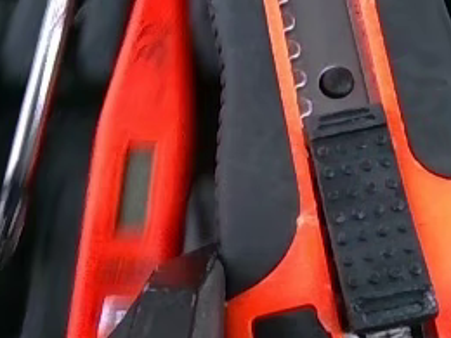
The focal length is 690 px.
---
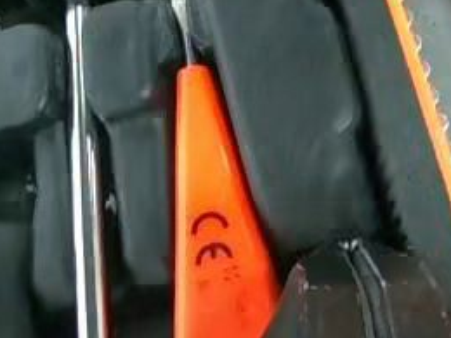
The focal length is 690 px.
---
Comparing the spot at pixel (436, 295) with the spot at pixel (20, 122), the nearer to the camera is the spot at pixel (436, 295).
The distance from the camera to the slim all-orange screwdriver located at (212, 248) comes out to 102 millimeters.
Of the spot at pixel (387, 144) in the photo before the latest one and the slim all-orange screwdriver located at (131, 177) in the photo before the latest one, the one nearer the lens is the spot at pixel (387, 144) in the photo before the latest one.
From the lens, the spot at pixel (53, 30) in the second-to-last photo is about 142 millimeters away.
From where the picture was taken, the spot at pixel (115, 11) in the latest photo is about 119 millimeters away.
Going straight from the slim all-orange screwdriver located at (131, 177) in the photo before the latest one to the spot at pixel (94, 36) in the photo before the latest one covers 34 millimeters.
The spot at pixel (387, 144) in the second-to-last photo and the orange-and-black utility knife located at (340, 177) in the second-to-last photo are 8 millimeters apart.
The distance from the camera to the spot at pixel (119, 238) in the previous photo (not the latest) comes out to 119 millimeters.
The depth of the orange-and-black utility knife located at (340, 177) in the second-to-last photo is 86 millimeters.
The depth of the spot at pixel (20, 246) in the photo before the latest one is 127 millimeters.
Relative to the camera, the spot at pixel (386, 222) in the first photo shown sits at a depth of 82 millimeters.
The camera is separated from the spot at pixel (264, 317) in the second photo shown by 96 millimeters.
